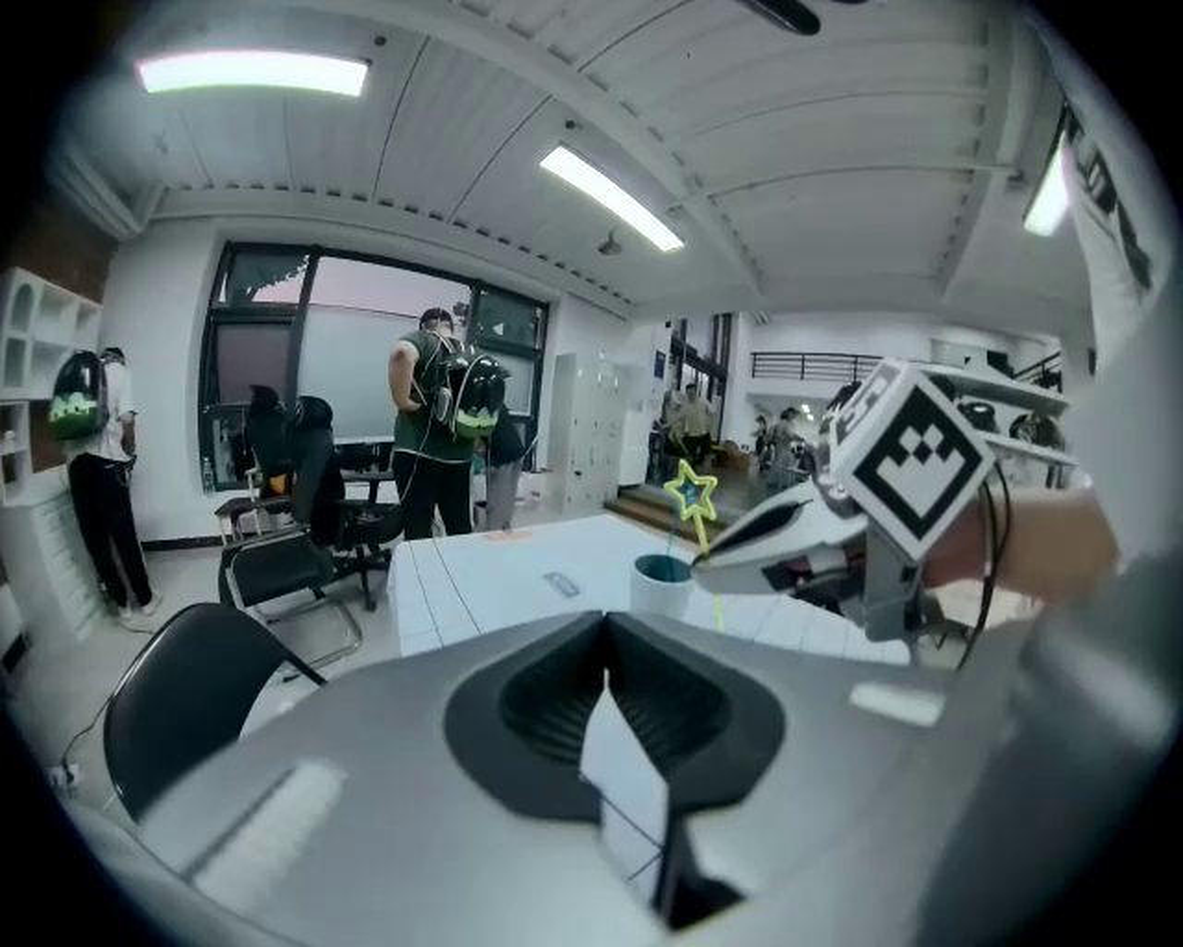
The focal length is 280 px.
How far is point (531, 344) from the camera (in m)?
3.23
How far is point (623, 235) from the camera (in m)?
2.13
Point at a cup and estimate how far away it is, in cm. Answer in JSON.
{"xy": [662, 585], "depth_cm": 29.1}
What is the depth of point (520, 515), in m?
2.87
